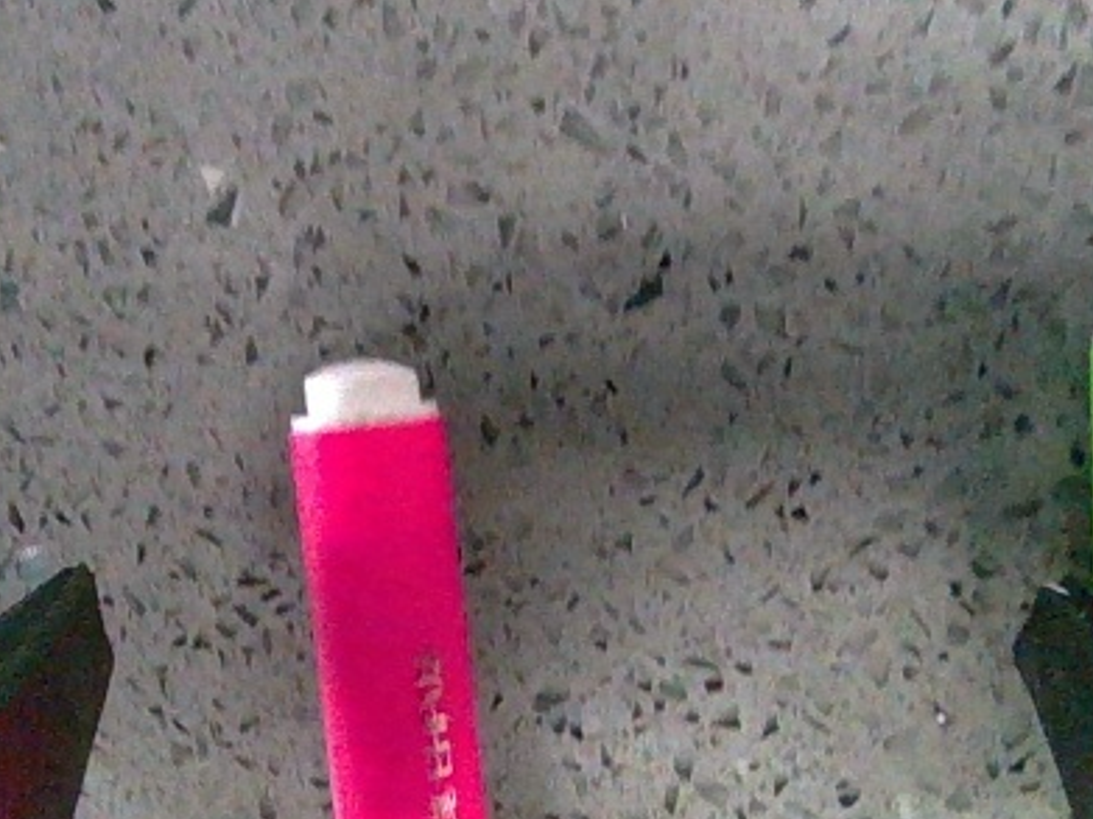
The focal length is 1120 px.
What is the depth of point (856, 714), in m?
0.117
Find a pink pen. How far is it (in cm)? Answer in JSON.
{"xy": [373, 454], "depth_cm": 10.8}
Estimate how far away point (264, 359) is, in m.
0.124
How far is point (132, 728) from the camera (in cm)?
12.5
